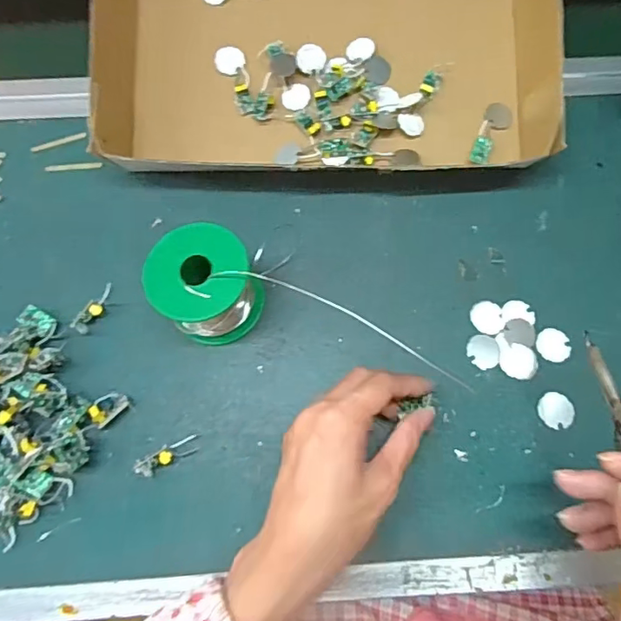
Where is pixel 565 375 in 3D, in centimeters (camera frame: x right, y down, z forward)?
(19.0, 4.6, 39.2)

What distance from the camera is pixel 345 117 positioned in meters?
0.442

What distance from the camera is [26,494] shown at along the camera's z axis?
385 mm

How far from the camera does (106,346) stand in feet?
1.388

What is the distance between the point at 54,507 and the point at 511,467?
0.308 metres

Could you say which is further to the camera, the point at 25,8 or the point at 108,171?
the point at 25,8

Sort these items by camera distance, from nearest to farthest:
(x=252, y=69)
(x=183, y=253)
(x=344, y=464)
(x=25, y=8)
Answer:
(x=344, y=464) → (x=183, y=253) → (x=252, y=69) → (x=25, y=8)

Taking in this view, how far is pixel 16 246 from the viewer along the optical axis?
0.457 m

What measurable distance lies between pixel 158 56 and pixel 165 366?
274 millimetres

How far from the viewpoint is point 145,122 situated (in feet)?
1.528

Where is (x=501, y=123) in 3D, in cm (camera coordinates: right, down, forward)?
(17.0, -16.7, 44.3)

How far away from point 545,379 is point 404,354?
0.106 meters

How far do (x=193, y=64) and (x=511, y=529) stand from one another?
0.448 meters

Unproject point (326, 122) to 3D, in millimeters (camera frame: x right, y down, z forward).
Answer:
(14, -164, 443)

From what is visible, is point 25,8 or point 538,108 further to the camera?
point 25,8

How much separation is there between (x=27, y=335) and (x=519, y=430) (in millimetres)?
358

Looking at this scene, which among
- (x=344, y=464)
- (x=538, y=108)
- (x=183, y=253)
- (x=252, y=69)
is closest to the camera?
(x=344, y=464)

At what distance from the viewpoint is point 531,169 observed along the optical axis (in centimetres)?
43.9

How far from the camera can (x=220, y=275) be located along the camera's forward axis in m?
0.361

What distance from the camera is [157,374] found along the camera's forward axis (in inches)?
16.31

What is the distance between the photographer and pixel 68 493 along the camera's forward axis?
15.41 inches

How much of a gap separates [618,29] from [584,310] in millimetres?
291
